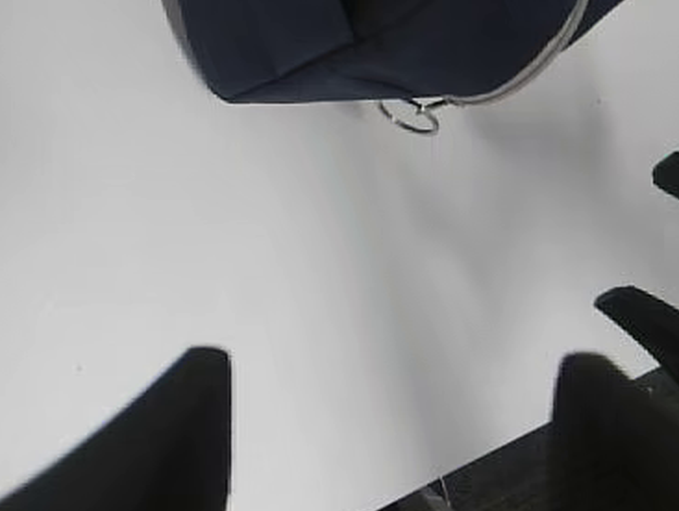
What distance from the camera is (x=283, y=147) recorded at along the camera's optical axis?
418mm

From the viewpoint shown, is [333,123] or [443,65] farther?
[333,123]

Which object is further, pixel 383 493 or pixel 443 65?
pixel 383 493

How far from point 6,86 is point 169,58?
2.65 inches

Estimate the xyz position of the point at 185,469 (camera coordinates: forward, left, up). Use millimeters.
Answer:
(97, 16, -22)

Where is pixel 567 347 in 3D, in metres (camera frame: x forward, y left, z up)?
(0.478, -0.120, -0.048)

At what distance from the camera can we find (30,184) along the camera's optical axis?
0.376 metres

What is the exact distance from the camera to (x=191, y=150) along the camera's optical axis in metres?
0.401

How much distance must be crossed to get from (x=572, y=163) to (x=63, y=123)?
0.259 m

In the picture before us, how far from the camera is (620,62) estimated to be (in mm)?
495

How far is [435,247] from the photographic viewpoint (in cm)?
44.8

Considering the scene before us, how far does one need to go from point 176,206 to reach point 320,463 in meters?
0.134

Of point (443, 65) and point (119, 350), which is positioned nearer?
point (443, 65)

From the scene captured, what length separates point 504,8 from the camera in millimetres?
258

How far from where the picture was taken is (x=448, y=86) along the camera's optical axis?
311 mm

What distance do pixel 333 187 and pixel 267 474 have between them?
132 millimetres

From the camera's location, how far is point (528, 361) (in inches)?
18.43

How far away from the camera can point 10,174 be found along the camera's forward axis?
0.373 meters

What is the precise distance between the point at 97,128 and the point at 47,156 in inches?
0.91

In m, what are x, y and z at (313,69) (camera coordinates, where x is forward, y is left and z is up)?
(0.332, 0.010, 0.069)

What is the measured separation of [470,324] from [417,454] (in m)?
0.068
